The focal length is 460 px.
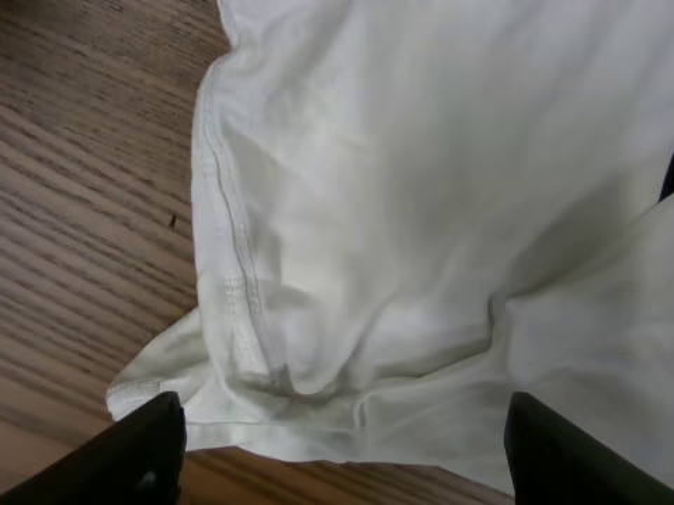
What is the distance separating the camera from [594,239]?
6.03 inches

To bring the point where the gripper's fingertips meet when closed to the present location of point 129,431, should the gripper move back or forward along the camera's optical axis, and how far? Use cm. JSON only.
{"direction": "back", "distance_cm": 2.0}

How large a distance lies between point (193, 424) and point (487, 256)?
12.9 cm

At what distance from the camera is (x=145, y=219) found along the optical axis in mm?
152

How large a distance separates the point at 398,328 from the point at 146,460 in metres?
0.10

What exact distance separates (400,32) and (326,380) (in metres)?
0.12

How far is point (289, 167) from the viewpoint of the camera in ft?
0.48

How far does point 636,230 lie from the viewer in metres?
0.15

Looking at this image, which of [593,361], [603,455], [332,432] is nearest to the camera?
[603,455]

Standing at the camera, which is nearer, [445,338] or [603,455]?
[603,455]

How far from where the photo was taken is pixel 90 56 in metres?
0.13

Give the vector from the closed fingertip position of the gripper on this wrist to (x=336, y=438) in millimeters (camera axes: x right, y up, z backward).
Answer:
(-2, -38, -81)

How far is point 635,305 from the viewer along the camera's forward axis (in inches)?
5.83

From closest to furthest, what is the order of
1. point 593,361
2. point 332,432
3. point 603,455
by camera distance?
point 603,455, point 593,361, point 332,432

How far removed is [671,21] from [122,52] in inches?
6.30

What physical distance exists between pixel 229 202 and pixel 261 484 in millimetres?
129

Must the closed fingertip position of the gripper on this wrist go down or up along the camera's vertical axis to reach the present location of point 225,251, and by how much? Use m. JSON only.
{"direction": "up", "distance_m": 0.034}

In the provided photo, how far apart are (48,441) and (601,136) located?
23.8 centimetres

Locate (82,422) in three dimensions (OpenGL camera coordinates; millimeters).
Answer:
(-103, -69, -186)

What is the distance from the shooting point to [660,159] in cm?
14.4

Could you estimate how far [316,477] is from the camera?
0.649 feet

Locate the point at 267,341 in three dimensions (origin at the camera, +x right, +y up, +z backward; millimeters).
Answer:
(-25, -32, -165)

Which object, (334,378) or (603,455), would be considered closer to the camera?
(603,455)

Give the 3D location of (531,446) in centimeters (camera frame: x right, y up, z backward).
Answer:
(3.6, -3.6, -8.2)

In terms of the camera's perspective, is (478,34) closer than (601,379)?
Yes

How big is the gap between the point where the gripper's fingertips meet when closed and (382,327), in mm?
70

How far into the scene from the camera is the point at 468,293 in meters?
0.16
